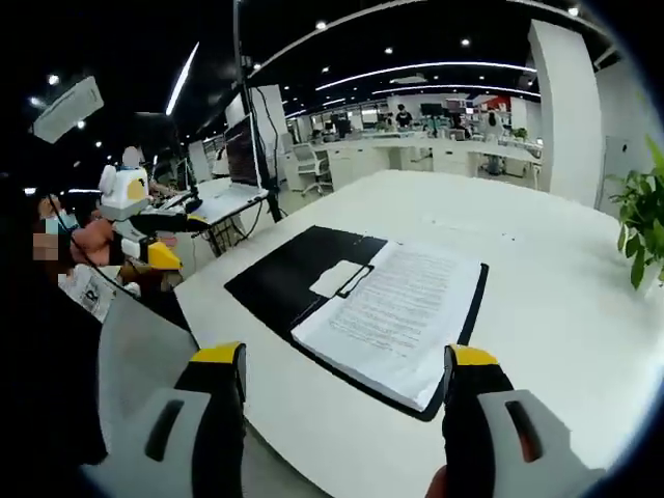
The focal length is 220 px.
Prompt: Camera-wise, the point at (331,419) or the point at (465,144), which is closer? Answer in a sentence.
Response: From the camera's viewpoint, the closer of the point at (331,419) and the point at (465,144) is the point at (331,419).

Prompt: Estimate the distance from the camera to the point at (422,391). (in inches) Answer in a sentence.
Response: Along the camera's viewing axis, the point at (422,391) is 7.8 inches out.

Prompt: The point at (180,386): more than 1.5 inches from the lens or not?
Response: Yes.

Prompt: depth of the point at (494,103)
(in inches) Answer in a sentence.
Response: The photo places the point at (494,103) at a depth of 160.4 inches.

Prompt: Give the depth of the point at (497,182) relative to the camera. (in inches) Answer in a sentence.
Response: The photo places the point at (497,182) at a depth of 31.4 inches.

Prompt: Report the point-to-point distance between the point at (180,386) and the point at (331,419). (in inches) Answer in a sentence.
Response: A string stretched from the point at (180,386) to the point at (331,419) would measure 7.3 inches.

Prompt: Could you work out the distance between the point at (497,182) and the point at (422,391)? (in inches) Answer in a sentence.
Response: The estimated distance from the point at (422,391) to the point at (497,182) is 39.8 inches.

